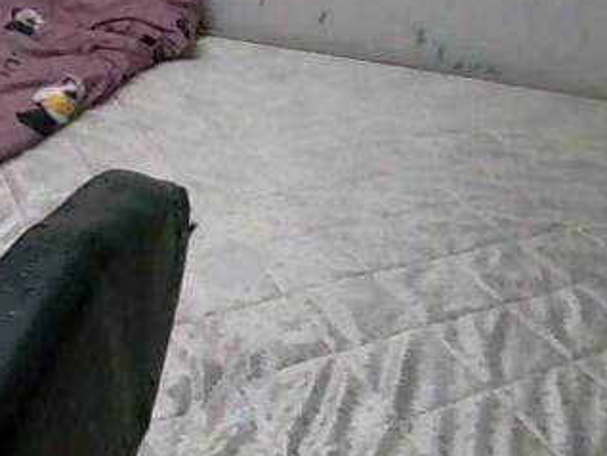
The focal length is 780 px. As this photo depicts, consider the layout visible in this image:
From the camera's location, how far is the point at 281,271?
807mm

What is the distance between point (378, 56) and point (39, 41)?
571 millimetres

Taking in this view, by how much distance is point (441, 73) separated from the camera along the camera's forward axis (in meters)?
1.360

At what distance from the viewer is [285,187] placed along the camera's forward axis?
37.89 inches

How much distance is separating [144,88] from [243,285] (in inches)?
21.25

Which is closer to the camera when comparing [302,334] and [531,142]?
[302,334]

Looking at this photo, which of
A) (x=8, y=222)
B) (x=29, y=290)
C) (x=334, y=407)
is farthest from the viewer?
(x=8, y=222)

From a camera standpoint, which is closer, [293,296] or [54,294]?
[54,294]

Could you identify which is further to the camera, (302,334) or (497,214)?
(497,214)

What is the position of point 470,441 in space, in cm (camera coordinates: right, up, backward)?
(13.3, -16.8, -61.9)

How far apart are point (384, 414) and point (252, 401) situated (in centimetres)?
10.7

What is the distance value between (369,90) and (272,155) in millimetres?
295

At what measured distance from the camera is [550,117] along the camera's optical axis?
1191mm

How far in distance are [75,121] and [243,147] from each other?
0.799 feet

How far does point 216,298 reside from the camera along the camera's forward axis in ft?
2.520

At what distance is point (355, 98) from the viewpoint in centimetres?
121.7

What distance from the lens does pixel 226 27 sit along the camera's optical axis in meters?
1.458

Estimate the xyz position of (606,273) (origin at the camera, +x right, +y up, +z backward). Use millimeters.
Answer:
(329, -51, -822)

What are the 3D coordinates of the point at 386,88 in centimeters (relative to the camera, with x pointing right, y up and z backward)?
(13.9, 23.0, -126.5)

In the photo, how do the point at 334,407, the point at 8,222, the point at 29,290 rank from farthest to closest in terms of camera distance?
the point at 8,222 → the point at 334,407 → the point at 29,290

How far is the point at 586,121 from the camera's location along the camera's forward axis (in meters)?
1.181

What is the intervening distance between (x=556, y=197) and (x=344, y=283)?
340mm

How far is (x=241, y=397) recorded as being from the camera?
2.154 feet
